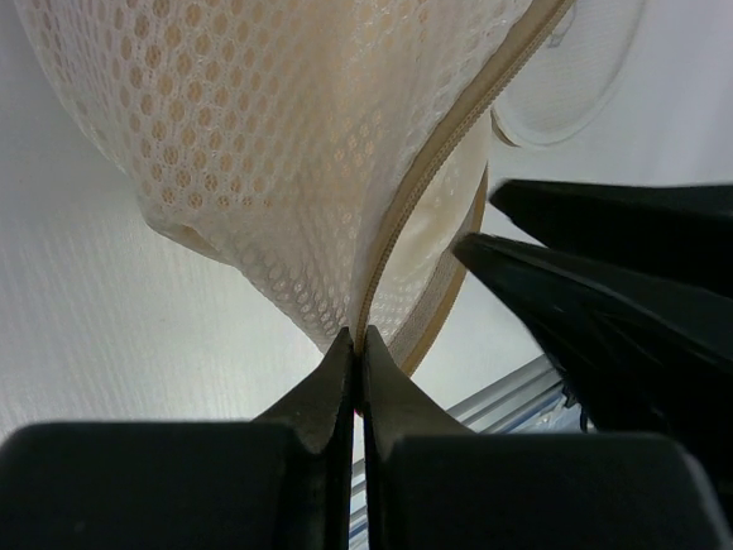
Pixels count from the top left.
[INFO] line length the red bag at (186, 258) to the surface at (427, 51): not visible
[INFO] depth of the laundry bag at (242, 134): 0.119 meters
[INFO] camera proximity the surface at (128, 13) vs the surface at (114, 388): the surface at (128, 13)
[INFO] the surface at (703, 34) camera depth: 0.359 meters
